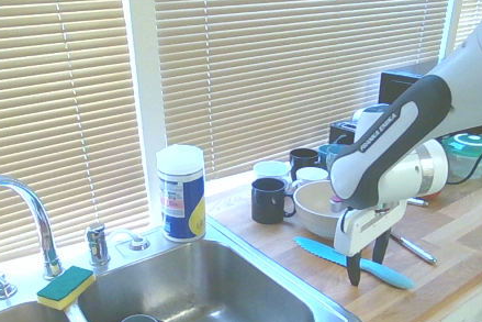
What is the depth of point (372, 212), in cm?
78.5
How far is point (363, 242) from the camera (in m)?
0.795
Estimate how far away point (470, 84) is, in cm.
47.6
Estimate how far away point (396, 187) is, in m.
0.640
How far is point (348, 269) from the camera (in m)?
0.842
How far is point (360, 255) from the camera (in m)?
0.817
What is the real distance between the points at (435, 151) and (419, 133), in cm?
15.6
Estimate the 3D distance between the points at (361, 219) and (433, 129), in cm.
28.1
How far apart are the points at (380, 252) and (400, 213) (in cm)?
8.8
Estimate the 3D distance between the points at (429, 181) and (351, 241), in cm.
17.3
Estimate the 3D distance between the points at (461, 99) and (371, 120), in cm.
23.2
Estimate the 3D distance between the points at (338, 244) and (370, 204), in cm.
15.1
